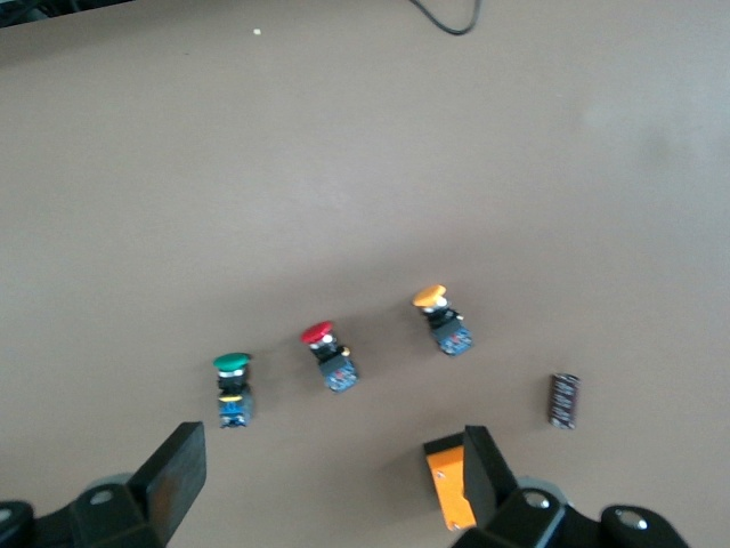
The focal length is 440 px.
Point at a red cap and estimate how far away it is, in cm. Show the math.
Position in the image: (315, 333)
Edges: (302, 342), (331, 323)
Size in pixels = √((331 − 302)² + (342 − 323)²) = 35 px
Physical size ≈ 3.8 cm
Depth = focal length × physical size ÷ size in pixels = 440 × 3.8 ÷ 35 = 47.8 cm
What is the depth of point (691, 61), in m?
0.515
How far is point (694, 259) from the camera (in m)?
0.547
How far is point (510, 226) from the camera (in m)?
0.523
